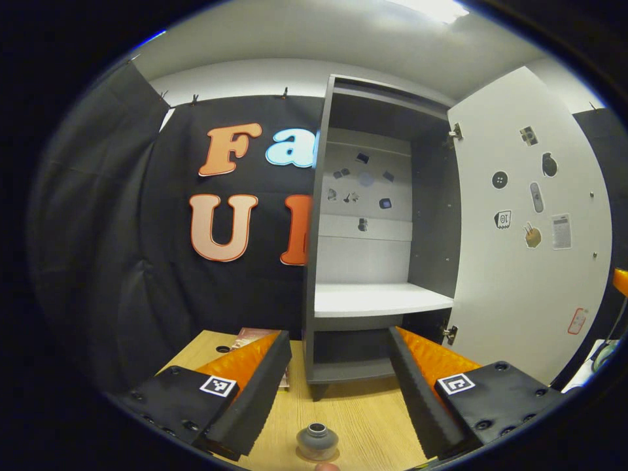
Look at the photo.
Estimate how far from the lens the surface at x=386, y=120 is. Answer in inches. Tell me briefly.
The estimated depth of the surface at x=386, y=120 from the camera is 20.6 inches.
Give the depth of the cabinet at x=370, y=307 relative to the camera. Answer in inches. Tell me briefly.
The cabinet at x=370, y=307 has a depth from the camera of 15.2 inches.
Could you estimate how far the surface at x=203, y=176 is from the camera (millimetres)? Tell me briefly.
The surface at x=203, y=176 lies at roughly 823 millimetres from the camera.
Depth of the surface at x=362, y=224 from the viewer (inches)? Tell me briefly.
The distance from the camera to the surface at x=362, y=224 is 26.3 inches.
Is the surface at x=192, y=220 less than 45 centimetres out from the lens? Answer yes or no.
no
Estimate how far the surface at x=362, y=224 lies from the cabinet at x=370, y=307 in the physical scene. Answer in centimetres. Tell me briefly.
Straight-line distance, the cabinet at x=370, y=307 to the surface at x=362, y=224: 35.3 centimetres.
